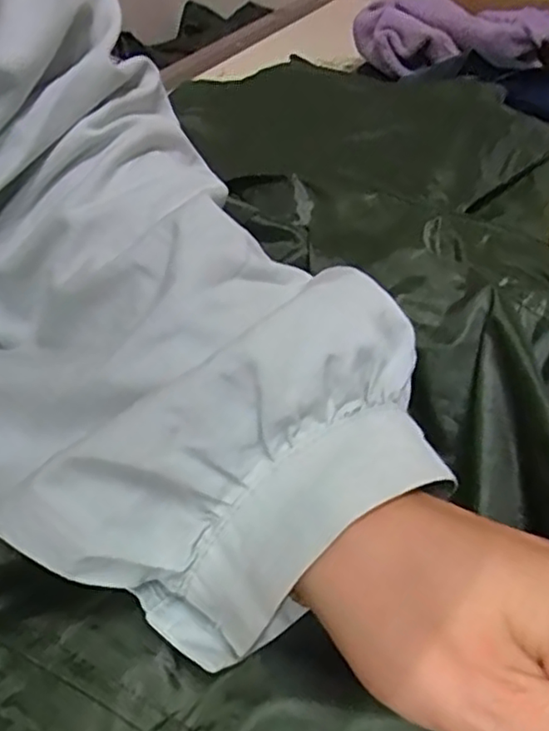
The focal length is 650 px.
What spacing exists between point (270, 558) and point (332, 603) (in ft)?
0.062

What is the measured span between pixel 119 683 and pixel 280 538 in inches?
3.01

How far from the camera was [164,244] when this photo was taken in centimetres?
21.4

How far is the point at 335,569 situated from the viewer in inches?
6.26

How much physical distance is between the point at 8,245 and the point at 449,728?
0.708ft

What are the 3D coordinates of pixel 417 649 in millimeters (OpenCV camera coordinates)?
(33, 65, 149)

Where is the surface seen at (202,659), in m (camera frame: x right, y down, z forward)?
(-0.020, 0.084, 0.187)

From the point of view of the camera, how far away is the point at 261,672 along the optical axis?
201 millimetres

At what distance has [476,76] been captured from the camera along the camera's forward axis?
49.0 centimetres

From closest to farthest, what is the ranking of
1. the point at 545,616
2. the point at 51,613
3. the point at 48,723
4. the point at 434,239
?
the point at 545,616, the point at 48,723, the point at 51,613, the point at 434,239

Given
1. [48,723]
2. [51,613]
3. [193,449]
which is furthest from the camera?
[51,613]

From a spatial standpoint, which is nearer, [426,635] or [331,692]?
[426,635]

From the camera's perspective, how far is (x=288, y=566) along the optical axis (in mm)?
165

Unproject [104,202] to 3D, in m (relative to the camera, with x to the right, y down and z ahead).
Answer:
(-0.061, -0.058, 0.231)

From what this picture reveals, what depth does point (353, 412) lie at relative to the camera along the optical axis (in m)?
0.183

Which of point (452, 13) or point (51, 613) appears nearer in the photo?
point (51, 613)

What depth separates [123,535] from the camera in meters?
0.179

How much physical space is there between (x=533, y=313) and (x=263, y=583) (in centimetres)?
14.9

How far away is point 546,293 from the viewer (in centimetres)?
24.9

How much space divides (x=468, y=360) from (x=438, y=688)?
0.402 feet

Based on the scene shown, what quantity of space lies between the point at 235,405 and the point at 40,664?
110 millimetres

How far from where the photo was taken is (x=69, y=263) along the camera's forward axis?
231 mm
